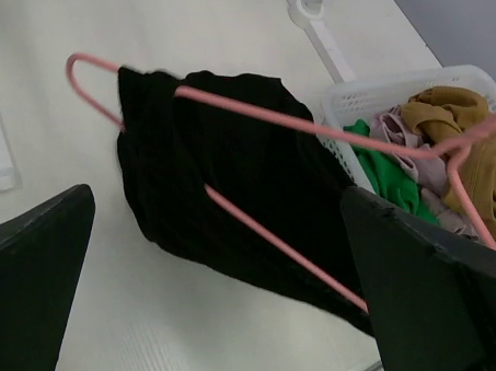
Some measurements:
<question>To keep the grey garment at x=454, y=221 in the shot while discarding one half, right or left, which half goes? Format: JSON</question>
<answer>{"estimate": "left"}</answer>
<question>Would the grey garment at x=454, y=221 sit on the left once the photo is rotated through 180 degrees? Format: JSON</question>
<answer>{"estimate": "yes"}</answer>
